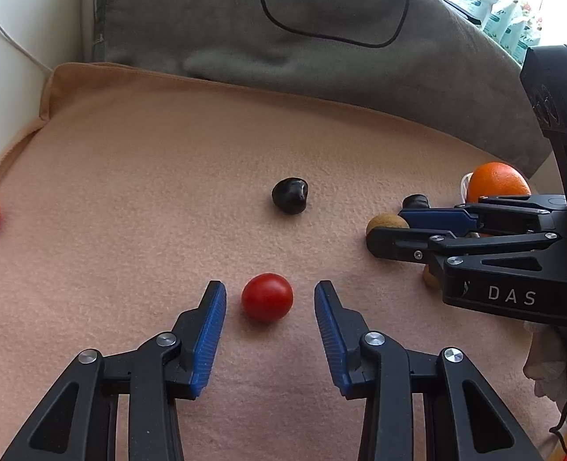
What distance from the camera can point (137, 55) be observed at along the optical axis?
0.22 m

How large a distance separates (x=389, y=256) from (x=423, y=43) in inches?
10.03

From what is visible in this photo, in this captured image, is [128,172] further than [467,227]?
Yes

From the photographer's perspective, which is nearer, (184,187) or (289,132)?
(184,187)

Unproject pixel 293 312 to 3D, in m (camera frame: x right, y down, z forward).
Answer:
(0.006, 0.043, 0.138)

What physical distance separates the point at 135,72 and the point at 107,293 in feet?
0.76

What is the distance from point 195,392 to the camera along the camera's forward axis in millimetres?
66

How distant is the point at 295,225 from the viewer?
0.18 metres

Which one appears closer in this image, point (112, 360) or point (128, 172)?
point (112, 360)

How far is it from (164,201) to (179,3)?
21.6 centimetres

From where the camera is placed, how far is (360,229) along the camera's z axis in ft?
0.61

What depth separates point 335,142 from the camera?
0.25m

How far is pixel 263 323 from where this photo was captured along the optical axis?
12.9 cm

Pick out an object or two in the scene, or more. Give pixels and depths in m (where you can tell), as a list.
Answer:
- peach cloth (135, 154): 0.179 m
- red cherry tomato (267, 298): 0.122 m
- grey cushion (232, 13): 0.204 m
- black cable (331, 37)

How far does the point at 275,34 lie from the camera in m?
0.22

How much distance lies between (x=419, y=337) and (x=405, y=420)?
11.2 centimetres

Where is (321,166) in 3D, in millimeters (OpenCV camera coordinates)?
(32, -54, 222)

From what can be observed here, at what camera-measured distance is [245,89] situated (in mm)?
264
